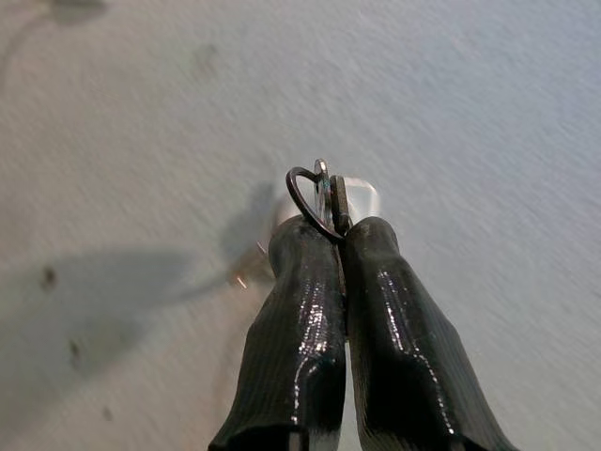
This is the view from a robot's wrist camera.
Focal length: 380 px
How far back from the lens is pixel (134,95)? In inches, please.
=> 7.7 in
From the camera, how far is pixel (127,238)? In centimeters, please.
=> 16.5 cm
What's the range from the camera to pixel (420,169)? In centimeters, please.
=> 16.1 cm
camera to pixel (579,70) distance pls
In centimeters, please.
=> 17.2 cm
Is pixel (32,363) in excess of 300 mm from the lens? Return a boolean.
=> False
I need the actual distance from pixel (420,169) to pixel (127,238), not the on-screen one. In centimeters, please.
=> 13.0 cm
